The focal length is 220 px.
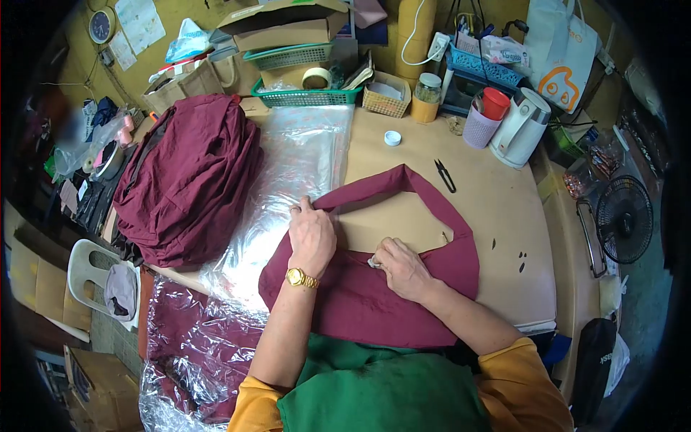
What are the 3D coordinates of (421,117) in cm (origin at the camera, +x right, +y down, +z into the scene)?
(22.8, -29.4, 56.3)

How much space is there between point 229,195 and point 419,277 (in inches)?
14.77

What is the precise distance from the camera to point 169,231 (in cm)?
30.4

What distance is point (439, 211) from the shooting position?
394mm

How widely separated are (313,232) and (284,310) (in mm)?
122

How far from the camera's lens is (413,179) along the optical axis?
0.409 m

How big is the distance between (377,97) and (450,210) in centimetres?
35.5

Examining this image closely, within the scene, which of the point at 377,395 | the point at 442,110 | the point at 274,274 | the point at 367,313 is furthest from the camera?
the point at 442,110

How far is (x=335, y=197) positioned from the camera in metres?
0.413

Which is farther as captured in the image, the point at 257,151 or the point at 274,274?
the point at 257,151

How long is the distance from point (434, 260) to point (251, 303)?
1.178 feet

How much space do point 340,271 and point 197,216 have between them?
0.280 m

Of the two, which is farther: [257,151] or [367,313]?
[257,151]

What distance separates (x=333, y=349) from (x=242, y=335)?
215mm

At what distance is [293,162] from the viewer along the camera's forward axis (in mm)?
511

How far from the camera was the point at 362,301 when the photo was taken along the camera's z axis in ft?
1.164

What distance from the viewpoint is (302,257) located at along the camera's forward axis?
31.1cm

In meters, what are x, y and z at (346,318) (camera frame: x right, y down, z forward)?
(0.007, 0.161, 0.333)

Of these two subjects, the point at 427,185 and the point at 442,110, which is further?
the point at 442,110

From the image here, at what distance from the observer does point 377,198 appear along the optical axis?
1.505ft

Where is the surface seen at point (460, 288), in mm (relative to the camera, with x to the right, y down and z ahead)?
(209, 123, 339)

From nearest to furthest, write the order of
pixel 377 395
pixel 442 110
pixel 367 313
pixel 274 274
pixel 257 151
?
1. pixel 377 395
2. pixel 367 313
3. pixel 274 274
4. pixel 257 151
5. pixel 442 110

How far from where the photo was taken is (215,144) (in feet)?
1.342
